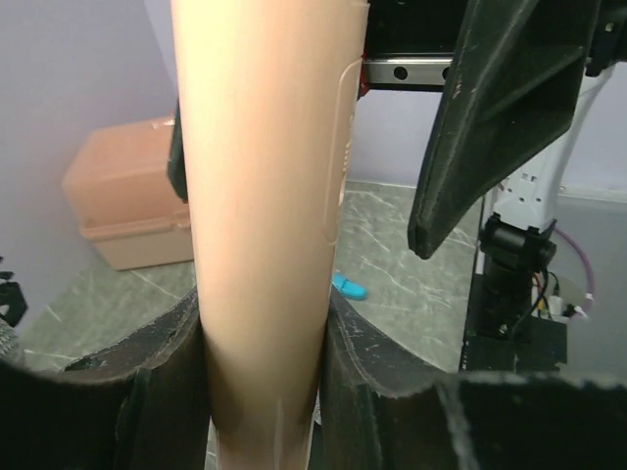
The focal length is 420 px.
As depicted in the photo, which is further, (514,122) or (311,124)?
(514,122)

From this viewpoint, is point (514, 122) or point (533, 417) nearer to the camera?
point (533, 417)

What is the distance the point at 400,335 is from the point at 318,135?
0.58m

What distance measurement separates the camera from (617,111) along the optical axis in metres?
0.72

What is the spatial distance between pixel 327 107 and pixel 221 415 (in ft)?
0.27

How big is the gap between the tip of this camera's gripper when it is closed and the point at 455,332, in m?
0.53

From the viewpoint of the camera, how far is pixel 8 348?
199mm

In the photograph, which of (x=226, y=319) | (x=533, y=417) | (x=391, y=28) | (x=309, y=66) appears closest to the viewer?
(x=533, y=417)

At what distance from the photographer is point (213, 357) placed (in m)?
0.10

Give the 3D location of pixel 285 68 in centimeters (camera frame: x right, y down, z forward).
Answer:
(-0.5, -2.7, 6.7)

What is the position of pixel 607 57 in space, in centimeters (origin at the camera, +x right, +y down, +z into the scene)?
(27.9, -16.9, 41.7)

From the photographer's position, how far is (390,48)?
0.592 ft

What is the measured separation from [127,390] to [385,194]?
846 millimetres

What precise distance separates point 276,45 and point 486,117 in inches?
2.69

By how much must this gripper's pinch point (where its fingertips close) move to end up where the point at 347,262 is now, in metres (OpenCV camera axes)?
(0.073, 0.030, 0.596)

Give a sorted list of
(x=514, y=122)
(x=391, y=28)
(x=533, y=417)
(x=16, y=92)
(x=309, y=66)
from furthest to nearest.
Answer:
(x=16, y=92) > (x=391, y=28) > (x=514, y=122) > (x=309, y=66) > (x=533, y=417)

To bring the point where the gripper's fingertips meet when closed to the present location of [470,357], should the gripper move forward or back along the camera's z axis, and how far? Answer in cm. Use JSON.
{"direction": "forward", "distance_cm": 43.4}

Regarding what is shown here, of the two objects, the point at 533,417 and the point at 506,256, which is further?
the point at 506,256

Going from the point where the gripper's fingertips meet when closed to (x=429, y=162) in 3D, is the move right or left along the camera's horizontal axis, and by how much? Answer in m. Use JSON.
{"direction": "right", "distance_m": 0.044}

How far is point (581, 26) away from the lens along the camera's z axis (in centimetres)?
12.6

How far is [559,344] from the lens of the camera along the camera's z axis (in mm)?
582

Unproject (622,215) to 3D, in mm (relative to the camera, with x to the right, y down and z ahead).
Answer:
(529, -33, 752)

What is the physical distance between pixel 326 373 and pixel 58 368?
70.0cm

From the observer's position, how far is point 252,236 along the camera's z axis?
0.268 ft

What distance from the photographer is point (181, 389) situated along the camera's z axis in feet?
0.27

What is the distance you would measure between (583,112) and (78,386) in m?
0.54

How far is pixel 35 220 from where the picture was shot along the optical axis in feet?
2.33
